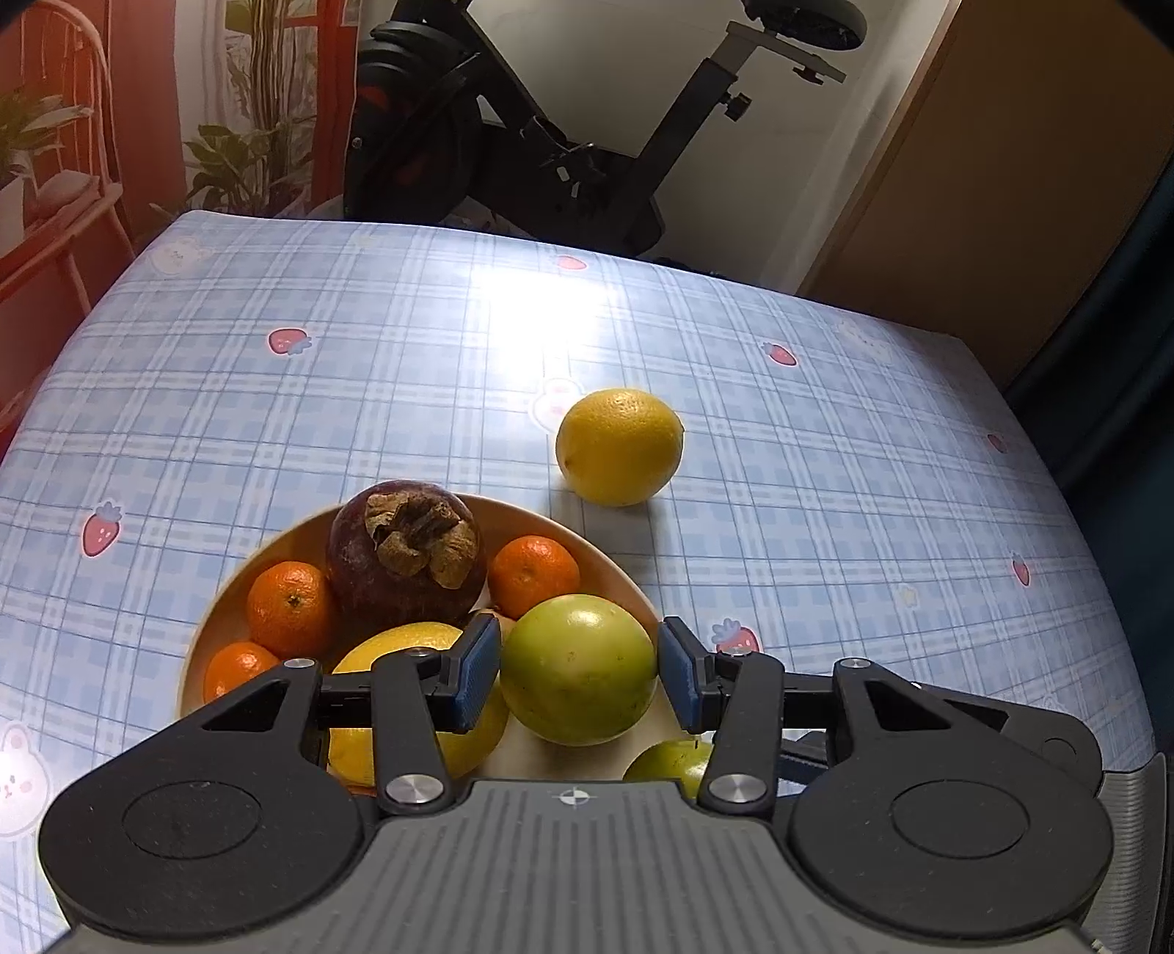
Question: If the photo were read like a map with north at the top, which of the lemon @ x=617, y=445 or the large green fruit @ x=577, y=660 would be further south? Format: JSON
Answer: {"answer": "the large green fruit"}

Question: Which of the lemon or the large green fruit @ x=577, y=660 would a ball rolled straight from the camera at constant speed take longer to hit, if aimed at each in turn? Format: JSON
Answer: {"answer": "the lemon"}

